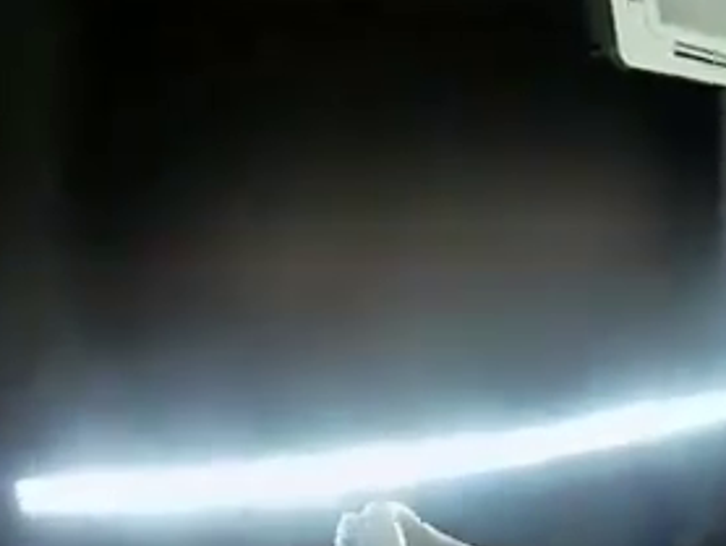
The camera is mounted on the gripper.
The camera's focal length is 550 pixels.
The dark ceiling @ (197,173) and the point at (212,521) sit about 3.6 ft from each other.
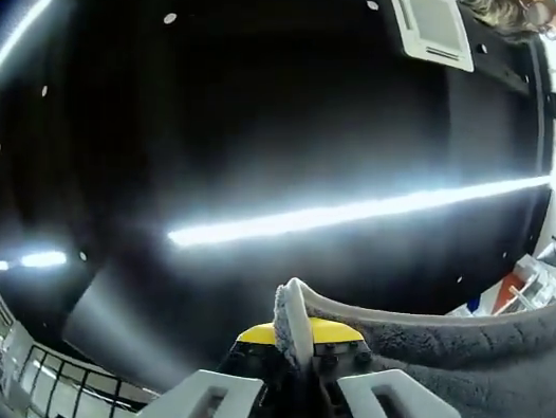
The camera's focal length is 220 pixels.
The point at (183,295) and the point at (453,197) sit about 9.6 ft from each other.
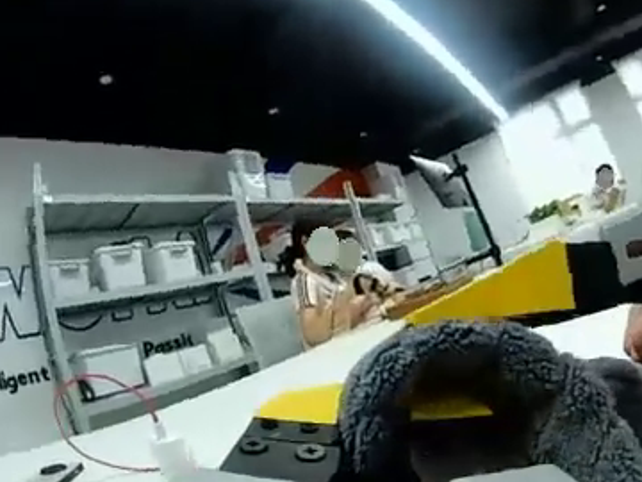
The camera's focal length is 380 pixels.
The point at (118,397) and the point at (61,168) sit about 5.6 ft from each other.
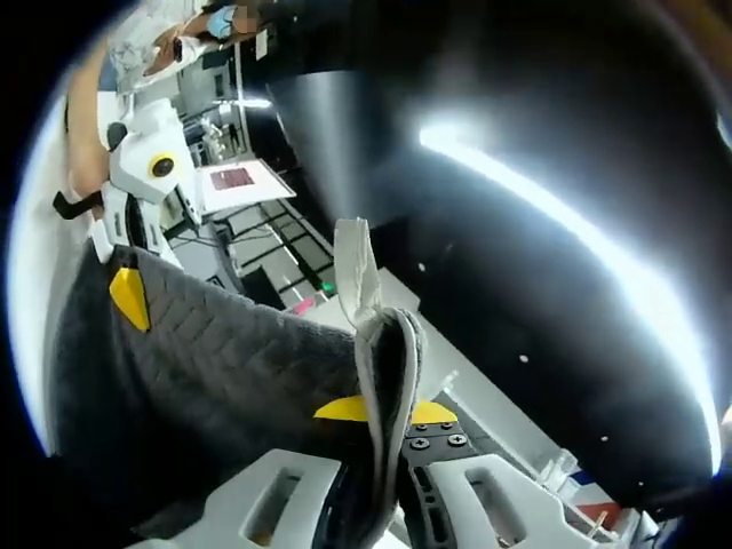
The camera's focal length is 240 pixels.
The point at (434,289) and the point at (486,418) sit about 5.6 ft from each other.
